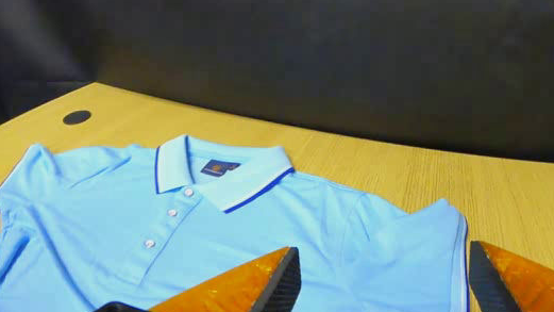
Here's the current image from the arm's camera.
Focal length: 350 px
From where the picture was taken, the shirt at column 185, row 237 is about thirty-one centimetres away.
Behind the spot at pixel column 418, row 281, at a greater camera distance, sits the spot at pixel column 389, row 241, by five centimetres.
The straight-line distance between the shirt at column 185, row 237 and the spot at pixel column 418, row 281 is twenty-one centimetres.
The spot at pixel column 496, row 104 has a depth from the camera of thirty-six centimetres.
